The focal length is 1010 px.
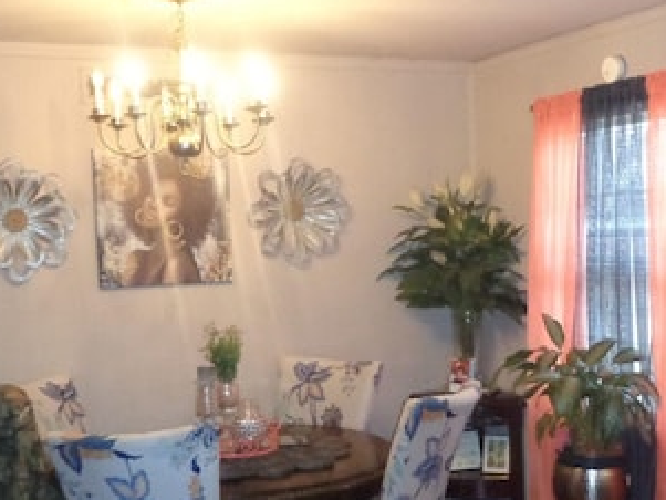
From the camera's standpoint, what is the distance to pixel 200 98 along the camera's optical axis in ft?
11.1

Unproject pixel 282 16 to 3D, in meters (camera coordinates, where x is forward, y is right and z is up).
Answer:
(3.79, -0.19, 0.86)

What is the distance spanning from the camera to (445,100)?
5.07 metres

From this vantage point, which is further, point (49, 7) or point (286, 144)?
point (286, 144)

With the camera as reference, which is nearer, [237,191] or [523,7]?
[523,7]

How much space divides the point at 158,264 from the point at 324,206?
0.84 metres

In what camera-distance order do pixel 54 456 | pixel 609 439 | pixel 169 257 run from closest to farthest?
1. pixel 54 456
2. pixel 609 439
3. pixel 169 257

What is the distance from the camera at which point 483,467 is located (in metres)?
4.51

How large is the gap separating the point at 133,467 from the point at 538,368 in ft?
5.45

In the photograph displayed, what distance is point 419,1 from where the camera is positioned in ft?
11.8

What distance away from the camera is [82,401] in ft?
14.0

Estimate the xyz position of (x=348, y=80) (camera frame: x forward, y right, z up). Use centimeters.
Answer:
(484, 7, 80)

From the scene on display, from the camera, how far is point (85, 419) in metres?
4.23

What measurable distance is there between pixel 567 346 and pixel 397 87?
5.06ft

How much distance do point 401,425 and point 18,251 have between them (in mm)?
1817

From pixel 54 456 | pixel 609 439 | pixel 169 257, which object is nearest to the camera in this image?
pixel 54 456

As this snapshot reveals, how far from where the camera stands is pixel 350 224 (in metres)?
4.84

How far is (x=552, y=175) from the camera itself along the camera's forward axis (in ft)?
14.3

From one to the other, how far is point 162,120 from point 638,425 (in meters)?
2.08

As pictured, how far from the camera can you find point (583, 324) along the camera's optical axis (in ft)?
13.8

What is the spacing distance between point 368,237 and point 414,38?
1.01m

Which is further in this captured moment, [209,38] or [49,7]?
[209,38]

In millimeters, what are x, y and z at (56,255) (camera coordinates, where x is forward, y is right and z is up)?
(4231, -1157, -26)
